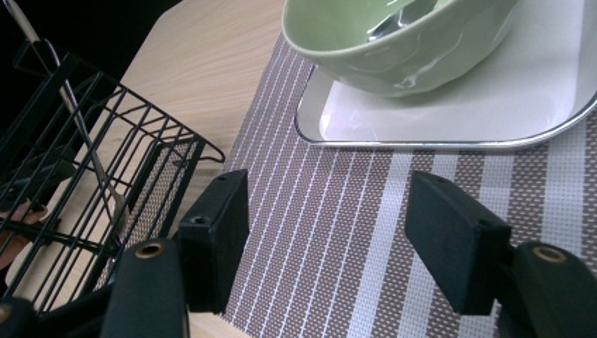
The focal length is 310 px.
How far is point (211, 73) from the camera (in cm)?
37.2
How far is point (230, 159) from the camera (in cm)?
26.6
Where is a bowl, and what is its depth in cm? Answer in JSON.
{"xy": [393, 48], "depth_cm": 11.8}
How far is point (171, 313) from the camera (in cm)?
5.1
